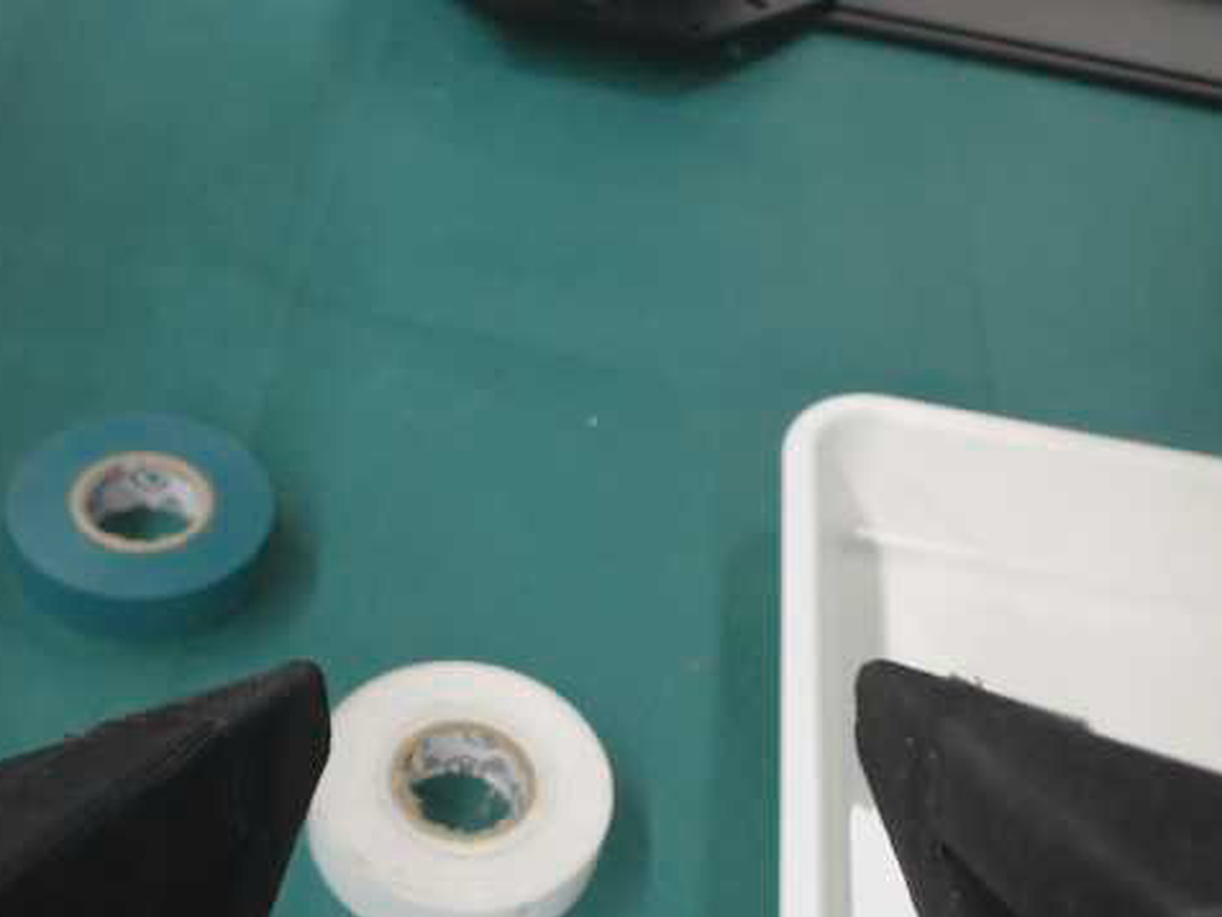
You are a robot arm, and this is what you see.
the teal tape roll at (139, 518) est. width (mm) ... 68
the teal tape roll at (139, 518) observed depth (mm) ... 464
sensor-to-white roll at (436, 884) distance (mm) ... 388
